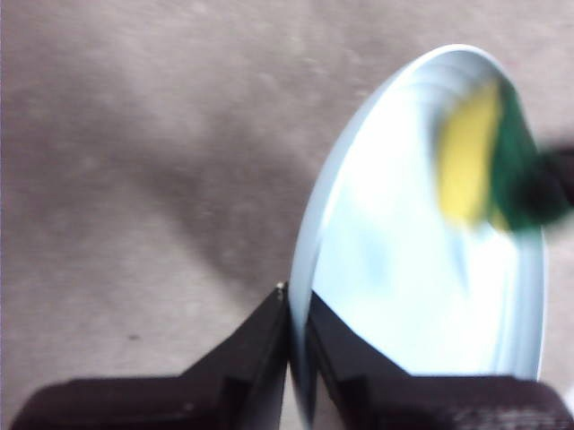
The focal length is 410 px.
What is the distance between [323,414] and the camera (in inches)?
3.49

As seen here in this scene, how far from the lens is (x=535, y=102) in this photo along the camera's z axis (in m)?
0.388

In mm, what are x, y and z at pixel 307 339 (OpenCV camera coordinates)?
(3, 31, 104)

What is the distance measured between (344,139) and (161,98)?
182 millimetres

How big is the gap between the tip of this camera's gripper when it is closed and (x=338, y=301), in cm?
2.7

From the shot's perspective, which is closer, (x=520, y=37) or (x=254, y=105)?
(x=254, y=105)

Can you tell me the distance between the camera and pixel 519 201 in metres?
0.216

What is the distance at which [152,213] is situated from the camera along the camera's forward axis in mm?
252

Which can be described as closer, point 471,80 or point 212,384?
point 212,384

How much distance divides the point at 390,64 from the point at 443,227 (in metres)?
0.192

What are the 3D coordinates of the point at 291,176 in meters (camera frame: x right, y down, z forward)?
(-0.002, -0.028, 0.290)

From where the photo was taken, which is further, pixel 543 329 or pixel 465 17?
pixel 465 17

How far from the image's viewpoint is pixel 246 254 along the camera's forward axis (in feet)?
0.875

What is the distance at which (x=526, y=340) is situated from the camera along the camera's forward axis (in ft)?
0.740

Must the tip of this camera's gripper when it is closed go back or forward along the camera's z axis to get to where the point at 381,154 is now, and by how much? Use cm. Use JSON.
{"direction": "forward", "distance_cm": 3.3}

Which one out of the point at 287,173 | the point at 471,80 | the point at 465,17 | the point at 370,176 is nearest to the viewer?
the point at 370,176

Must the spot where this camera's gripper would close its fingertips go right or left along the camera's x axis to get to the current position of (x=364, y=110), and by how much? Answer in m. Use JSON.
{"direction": "right", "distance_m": 0.023}

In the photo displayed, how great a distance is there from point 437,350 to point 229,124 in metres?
0.191

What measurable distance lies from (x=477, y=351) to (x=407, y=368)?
0.185 feet

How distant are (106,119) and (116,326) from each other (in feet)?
0.415

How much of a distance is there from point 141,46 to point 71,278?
0.511 ft

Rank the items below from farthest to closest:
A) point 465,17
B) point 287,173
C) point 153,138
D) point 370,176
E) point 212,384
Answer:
point 465,17 → point 287,173 → point 153,138 → point 370,176 → point 212,384

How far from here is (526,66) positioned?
1.285 feet

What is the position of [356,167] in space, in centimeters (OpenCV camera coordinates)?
(2.4, -1.8, 15.7)

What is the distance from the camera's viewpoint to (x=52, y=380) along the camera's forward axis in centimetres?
22.2

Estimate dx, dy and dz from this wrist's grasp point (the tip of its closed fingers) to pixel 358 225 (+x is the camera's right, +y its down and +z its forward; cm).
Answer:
(2.5, -2.3, 2.8)

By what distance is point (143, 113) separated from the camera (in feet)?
0.866
